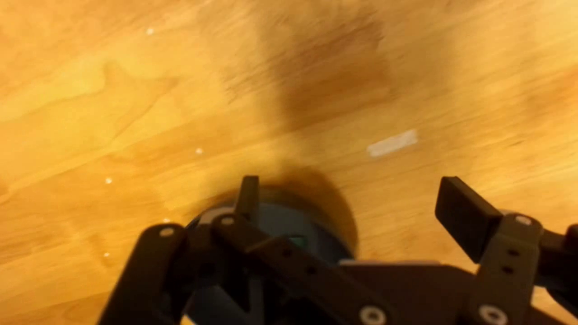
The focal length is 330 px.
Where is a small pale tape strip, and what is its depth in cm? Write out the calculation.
Location: (393, 144)
Endpoints: (368, 153), (417, 134)
Size in pixels = √((417 - 368)² + (153 - 134)²) = 53 px
True size ≈ 4.4 cm
Depth = focal length × true size / size in pixels = 330 × 4.4 / 53 = 27.4 cm
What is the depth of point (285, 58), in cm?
26.9
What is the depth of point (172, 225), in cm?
10.8
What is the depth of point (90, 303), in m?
0.41
